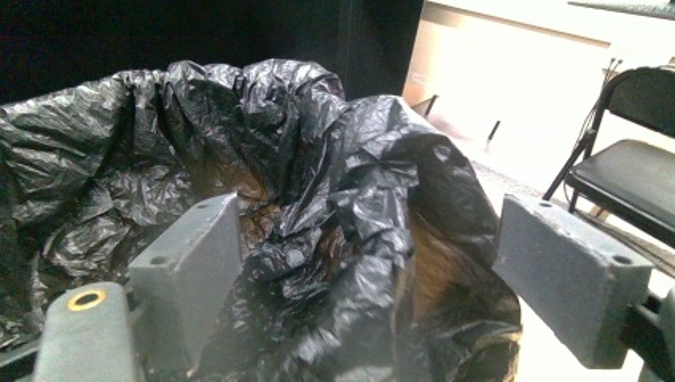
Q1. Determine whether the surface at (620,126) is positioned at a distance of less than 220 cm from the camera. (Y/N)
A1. Y

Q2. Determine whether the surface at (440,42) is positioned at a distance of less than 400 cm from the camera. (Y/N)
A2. Y

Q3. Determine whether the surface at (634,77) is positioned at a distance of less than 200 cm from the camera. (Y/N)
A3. Y

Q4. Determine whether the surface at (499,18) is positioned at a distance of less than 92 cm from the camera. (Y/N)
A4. N

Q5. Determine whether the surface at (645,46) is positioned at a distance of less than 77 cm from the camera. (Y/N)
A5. N

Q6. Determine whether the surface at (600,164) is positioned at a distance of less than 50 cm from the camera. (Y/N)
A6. N

